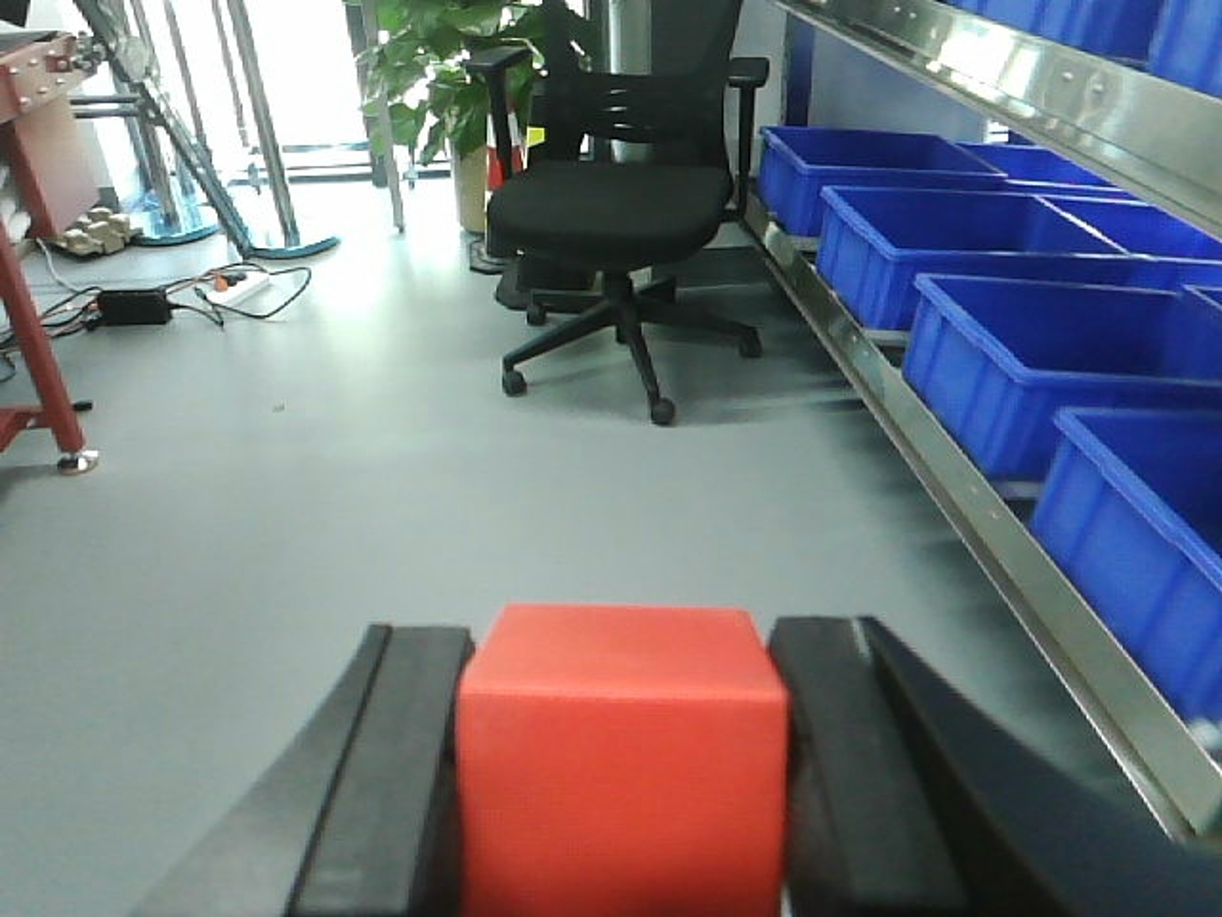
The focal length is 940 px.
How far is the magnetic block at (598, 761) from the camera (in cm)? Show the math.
Real size ≈ 3.1 cm
Opposite edges: (459, 761), (785, 761)
Size in the image = 785 − 459 = 326 px
Distance from the camera = focal length × real size ÷ size in the image = 940 × 3.1 ÷ 326 = 8.9 cm
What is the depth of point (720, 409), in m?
2.13
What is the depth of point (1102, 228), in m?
2.01
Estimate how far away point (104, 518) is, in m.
1.84
